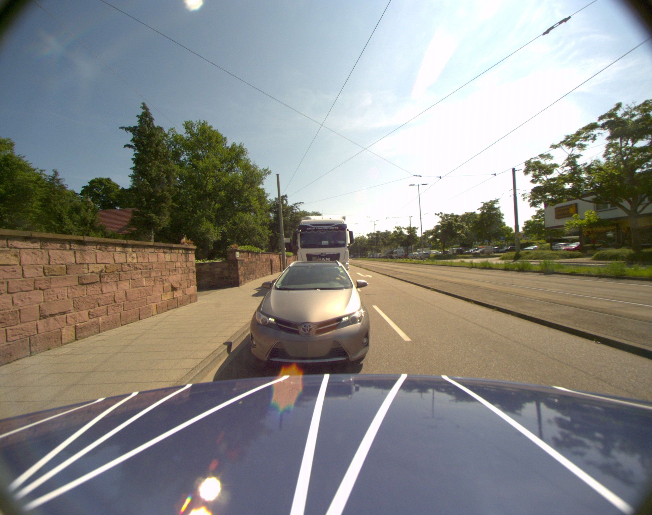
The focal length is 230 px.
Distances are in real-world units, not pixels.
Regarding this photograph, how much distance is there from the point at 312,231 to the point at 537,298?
8.45 metres

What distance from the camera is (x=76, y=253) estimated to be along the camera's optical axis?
4.31 meters

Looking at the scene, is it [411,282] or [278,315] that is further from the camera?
[411,282]

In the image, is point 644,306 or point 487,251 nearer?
point 644,306

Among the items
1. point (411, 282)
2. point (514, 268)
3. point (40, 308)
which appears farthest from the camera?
point (514, 268)

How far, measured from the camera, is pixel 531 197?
21.1 meters

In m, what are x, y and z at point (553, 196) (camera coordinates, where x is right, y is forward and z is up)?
(20.08, 20.37, 5.68)

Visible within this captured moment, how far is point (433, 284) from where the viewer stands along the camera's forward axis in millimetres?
11386

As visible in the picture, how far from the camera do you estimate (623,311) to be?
5367 mm

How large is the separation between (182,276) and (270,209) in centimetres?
3748

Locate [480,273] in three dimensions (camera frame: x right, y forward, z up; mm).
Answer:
(9959, 14897, -880)

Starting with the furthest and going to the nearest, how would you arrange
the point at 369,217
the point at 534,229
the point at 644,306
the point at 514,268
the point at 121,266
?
the point at 534,229, the point at 369,217, the point at 514,268, the point at 644,306, the point at 121,266

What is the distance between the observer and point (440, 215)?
45713 mm

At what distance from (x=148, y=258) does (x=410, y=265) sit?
87.2 ft

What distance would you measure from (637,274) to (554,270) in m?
3.09

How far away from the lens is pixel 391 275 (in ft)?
56.3

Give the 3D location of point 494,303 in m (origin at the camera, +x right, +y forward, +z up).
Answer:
(5.10, 7.00, -1.32)

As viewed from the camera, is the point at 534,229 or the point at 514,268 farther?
the point at 534,229

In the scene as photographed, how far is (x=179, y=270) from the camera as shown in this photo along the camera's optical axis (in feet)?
23.9

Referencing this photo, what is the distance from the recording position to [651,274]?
8.01 meters

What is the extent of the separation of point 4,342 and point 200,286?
995cm

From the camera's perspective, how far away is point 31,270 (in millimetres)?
3628

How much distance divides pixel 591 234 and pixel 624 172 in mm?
16521
